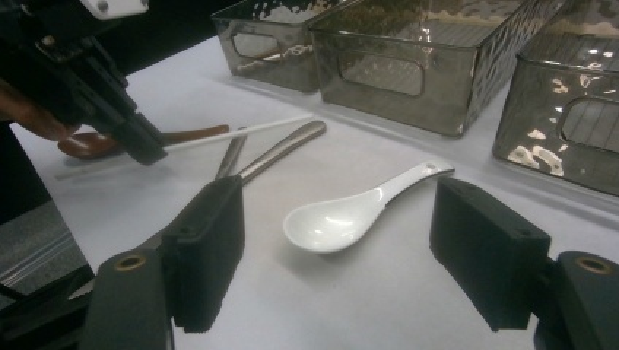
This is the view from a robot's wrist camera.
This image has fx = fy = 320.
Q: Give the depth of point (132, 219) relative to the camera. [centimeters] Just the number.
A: 25.2
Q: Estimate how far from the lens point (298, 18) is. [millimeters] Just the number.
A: 494
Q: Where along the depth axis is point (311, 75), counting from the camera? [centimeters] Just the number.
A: 34.1
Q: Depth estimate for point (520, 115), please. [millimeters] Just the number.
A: 203
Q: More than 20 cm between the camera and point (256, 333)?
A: nope
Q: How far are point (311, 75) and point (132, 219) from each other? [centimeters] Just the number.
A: 22.2
